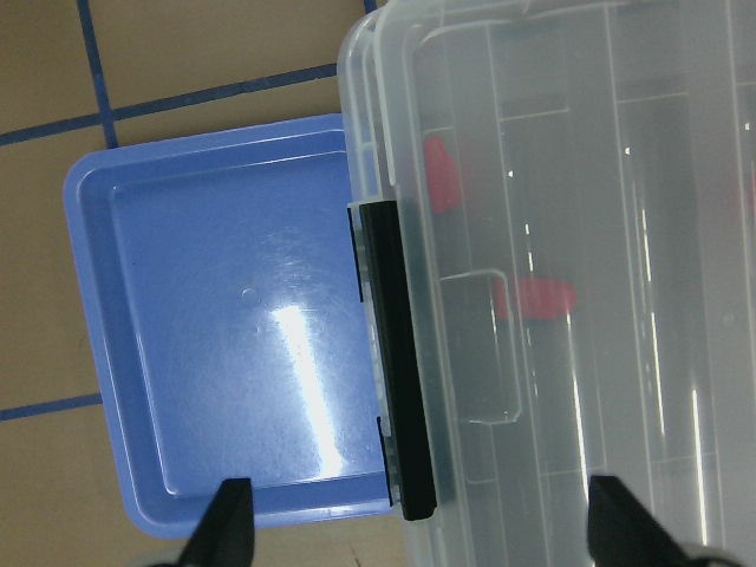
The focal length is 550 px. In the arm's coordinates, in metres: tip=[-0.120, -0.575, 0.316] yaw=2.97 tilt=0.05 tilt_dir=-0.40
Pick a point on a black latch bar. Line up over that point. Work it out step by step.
Black latch bar: at (396, 366)
Where the gripper would land: (415, 365)
Offset right in the picture ≈ -0.011 m
Offset up in the picture ≈ -0.001 m
Picture right, in the arm's axes = (cos(yaw), sin(yaw)) = (cos(2.97), sin(2.97)) = (-0.985, 0.171)
Picture up, in the arm's axes = (-sin(yaw), cos(yaw)) = (-0.171, -0.985)
Move = offset right × picture right + offset up × picture up = -0.011 × (-0.985, 0.171) + (-0.001) × (-0.171, -0.985) = (0.011, -0.001) m
Goal = tip + move = (-0.120, -0.575) + (0.011, -0.001) = (-0.109, -0.576) m
Length of the move = √(0.011² + (-0.001)²) = 0.011 m
Lined up to begin with (within 0.02 m)? 0.011 < 0.02, so yes
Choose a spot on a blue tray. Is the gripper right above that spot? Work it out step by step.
Blue tray: at (225, 354)
Where the gripper would land: (415, 365)
Offset right in the picture ≈ -0.165 m
Offset up in the picture ≈ -0.032 m (measured parallel to the ground, though from here the point appears above the landing spot)
Picture right, in the arm's axes = (cos(yaw), sin(yaw)) = (cos(2.97), sin(2.97)) = (-0.985, 0.171)
Picture up, in the arm's axes = (-sin(yaw), cos(yaw)) = (-0.171, -0.985)
Move = offset right × picture right + offset up × picture up = -0.165 × (-0.985, 0.171) + (-0.032) × (-0.171, -0.985) = (0.168, 0.003) m
Goal = tip + move = (-0.120, -0.575) + (0.168, 0.003) = (0.048, -0.572) m
Length of the move = √(0.168² + 0.003²) = 0.168 m
Lined up (within 0.02 m)? 0.168 ≥ 0.02, so no
